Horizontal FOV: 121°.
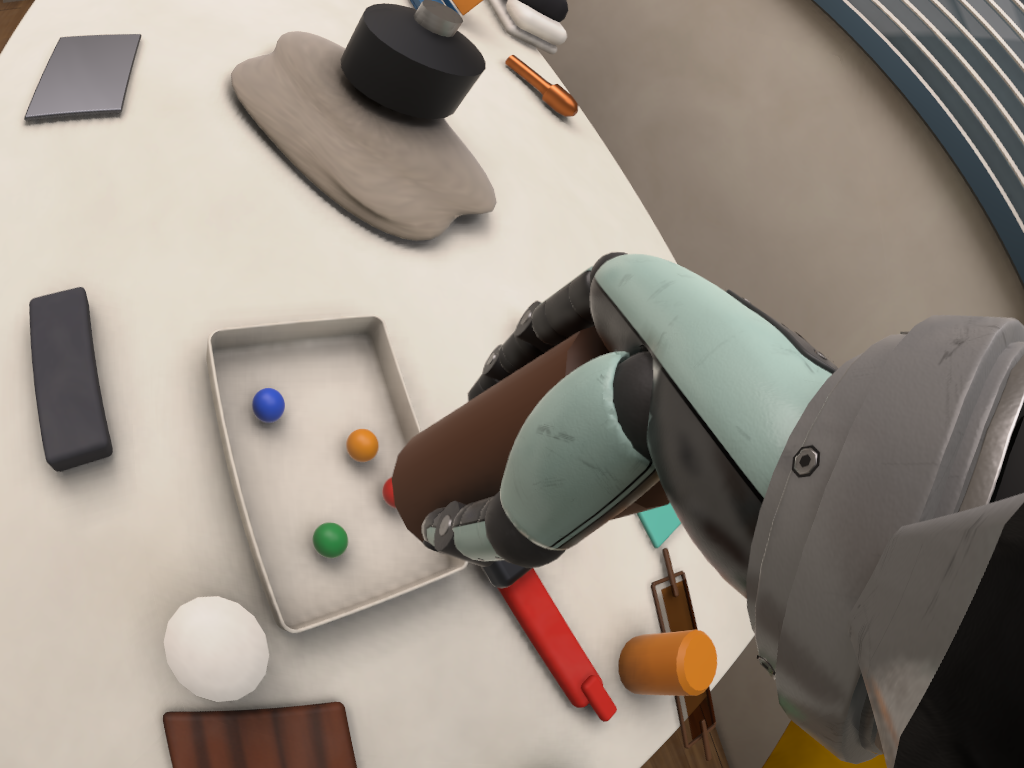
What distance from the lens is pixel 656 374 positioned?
84mm

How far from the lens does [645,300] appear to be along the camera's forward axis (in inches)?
3.90

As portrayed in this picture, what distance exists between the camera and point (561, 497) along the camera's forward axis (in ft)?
0.32

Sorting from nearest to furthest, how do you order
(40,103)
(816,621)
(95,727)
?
(816,621) → (95,727) → (40,103)

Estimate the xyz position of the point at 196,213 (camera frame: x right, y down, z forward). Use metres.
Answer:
(-0.292, -0.158, 0.362)

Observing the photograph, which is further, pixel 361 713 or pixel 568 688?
pixel 568 688

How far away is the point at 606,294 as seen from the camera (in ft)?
0.38

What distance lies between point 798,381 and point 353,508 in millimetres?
341

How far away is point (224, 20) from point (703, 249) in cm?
126.1

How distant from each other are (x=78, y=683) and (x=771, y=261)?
1449 millimetres

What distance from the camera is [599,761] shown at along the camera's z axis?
359 millimetres

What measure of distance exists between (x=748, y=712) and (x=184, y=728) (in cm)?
176.2

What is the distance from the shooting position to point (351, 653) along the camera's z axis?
0.30 m

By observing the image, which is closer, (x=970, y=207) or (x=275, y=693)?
(x=275, y=693)

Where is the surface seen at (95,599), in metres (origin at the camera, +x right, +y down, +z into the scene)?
(-0.271, 0.140, 0.210)

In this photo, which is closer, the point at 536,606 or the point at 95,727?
the point at 95,727

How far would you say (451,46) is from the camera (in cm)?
46.6

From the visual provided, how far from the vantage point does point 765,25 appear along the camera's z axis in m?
0.96

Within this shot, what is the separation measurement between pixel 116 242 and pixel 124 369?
0.405 ft

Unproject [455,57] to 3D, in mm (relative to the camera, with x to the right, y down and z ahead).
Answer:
(-65, -376, 468)

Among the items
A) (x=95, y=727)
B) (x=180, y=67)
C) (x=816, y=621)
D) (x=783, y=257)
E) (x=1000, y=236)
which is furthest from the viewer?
(x=783, y=257)

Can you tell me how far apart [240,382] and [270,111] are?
12.68 inches

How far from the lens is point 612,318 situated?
109mm
